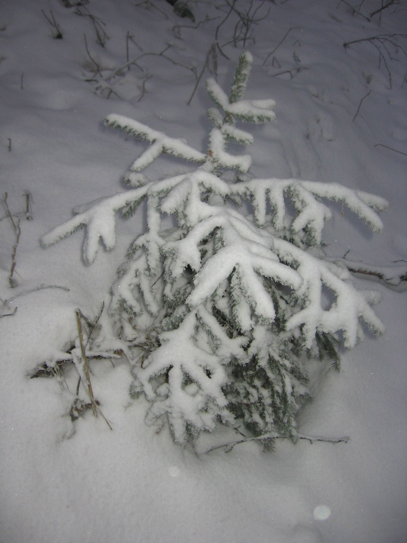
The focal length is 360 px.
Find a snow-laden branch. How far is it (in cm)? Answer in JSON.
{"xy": [307, 202], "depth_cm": 76.9}
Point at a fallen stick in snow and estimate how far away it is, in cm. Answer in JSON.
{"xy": [277, 437], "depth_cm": 86.5}
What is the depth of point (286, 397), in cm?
84.4
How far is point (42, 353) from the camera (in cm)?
81.1
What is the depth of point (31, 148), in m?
1.19
